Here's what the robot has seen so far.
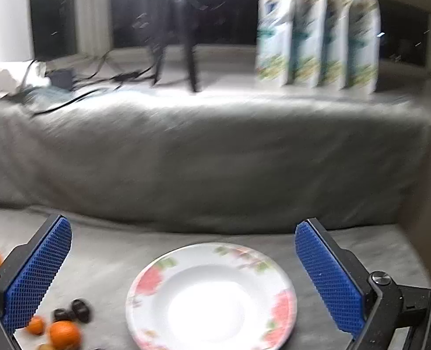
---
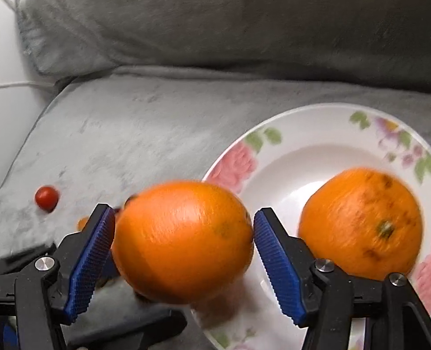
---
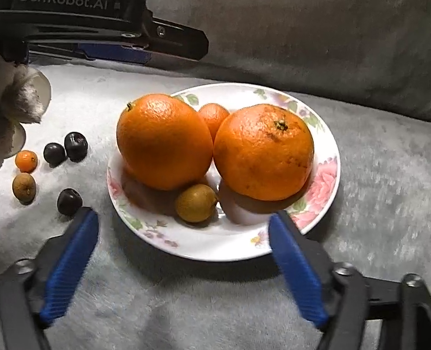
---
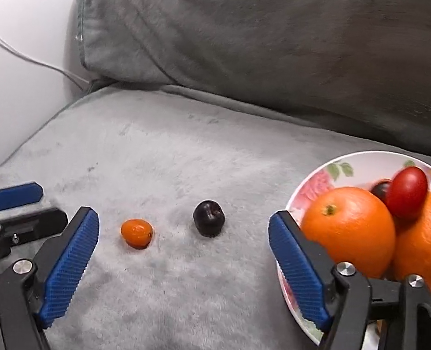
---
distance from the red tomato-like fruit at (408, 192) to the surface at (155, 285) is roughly 19.1 cm
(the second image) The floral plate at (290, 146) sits 19.3 cm from the camera.
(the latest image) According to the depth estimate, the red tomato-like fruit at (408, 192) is 13.4 cm from the camera.
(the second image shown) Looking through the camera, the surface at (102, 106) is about 35.9 cm away.
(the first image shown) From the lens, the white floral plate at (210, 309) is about 29.3 cm away.
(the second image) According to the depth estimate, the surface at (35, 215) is 30.4 cm from the camera.
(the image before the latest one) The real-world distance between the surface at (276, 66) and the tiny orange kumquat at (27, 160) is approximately 29.7 cm.
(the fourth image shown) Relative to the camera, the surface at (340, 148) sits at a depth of 26.9 cm.
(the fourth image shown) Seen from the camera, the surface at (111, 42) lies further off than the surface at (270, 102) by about 5.7 cm.
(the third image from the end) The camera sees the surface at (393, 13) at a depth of 13.8 cm.
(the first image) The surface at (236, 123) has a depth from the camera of 33.3 cm.
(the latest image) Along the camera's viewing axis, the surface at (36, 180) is 30.5 cm out.
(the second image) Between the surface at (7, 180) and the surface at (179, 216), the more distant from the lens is the surface at (7, 180).
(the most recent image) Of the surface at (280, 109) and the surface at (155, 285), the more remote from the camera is the surface at (280, 109).
